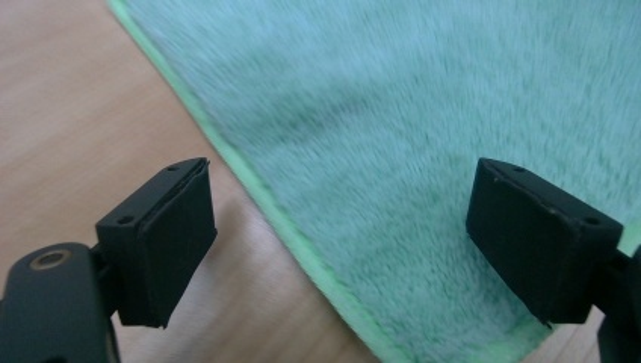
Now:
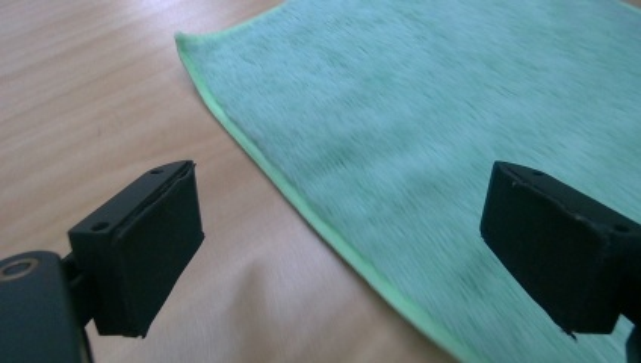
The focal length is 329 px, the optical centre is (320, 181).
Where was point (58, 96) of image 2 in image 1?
out of view
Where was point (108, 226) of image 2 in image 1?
on the gripper
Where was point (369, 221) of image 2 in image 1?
[244, 115]
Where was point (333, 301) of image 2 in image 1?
hidden
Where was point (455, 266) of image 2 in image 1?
[335, 156]
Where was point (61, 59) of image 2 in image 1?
out of view
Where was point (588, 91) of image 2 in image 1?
out of view
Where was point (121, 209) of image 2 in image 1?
on the gripper
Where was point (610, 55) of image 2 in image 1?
out of view
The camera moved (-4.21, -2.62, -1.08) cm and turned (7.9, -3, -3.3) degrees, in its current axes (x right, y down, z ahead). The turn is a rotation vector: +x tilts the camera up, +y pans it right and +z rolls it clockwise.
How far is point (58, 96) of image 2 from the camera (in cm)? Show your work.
Match in image 1: out of view, so can't triangulate
Depth by eye: about 17.8 cm
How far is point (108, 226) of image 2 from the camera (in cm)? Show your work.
Match in image 1: it moves with the camera, so can't triangulate
Depth by eye: about 6.3 cm
